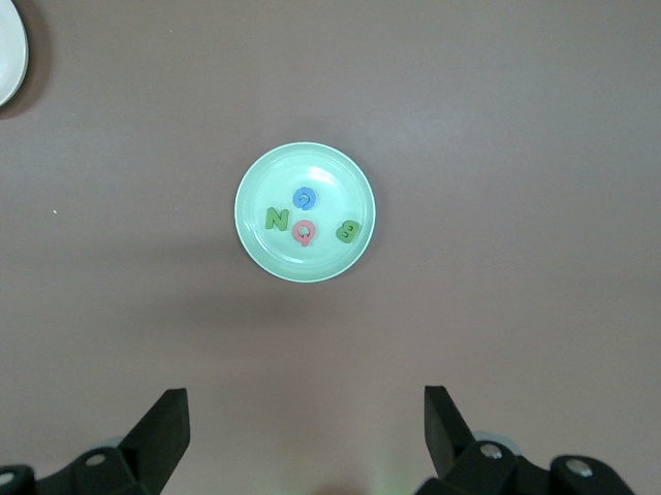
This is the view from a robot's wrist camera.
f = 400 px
Input: For a straight-on approach to the plate near <304, 206>, what lateral and vertical repositioning does the gripper need first?
Output: 2.7cm left and 7.2cm up
Input: Need depth of the plate near <304, 206> from the camera.
Output: 58.1cm
